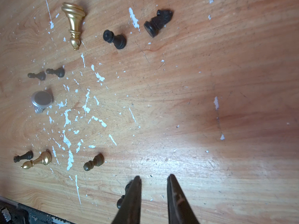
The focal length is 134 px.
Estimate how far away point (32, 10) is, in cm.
26.2
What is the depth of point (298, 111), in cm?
11.4
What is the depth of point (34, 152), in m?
0.30
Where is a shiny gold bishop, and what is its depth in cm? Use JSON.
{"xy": [74, 23], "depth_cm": 19.6}
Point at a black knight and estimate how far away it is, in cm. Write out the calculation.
Pixel: (158, 22)
Opposite edges: (147, 32), (170, 10)
Span in the image = √((170 - 147)² + (32 - 10)²) = 32 px
Physical span ≈ 3.3 cm
Distance = focal length · physical span / span in the image = 134 · 3.3 / 32 = 13.8 cm
